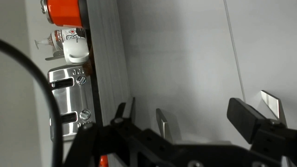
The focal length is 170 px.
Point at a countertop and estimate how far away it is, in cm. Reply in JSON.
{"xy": [110, 58], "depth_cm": 21.6}
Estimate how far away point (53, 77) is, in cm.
57.3
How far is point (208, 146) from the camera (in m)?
0.096
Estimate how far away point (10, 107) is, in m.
0.700
